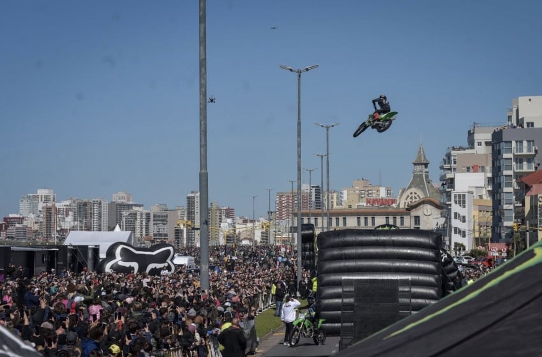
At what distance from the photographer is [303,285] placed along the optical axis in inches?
1758

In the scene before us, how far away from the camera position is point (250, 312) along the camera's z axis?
84.1 ft

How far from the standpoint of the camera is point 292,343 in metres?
26.0

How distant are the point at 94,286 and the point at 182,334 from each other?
10935mm

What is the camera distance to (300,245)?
47.2 meters

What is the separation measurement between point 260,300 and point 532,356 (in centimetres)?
3743

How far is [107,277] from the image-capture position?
3244 cm

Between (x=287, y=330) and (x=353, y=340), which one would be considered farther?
(x=287, y=330)

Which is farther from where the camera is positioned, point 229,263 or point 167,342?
point 229,263

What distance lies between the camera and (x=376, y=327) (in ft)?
51.5

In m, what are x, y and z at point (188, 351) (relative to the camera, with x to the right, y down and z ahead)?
(-1.50, 3.14, 16.97)

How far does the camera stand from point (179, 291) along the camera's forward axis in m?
26.1

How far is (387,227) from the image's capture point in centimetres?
1889

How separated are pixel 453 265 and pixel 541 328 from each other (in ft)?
51.6

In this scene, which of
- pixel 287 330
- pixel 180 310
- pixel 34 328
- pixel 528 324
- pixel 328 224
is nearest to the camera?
pixel 528 324

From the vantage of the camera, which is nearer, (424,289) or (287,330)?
(424,289)

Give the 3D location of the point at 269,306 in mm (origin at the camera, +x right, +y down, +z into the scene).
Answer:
(-60, 6071, 44250)

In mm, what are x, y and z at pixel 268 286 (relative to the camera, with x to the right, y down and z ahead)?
(-132, 5267, 45594)

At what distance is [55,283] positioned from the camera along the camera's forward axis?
94.0 feet

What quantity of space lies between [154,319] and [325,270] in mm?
3249

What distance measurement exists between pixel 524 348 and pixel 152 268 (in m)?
44.0

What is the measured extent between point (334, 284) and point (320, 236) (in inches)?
36.5

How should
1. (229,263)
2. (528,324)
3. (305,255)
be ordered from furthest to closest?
1. (229,263)
2. (305,255)
3. (528,324)
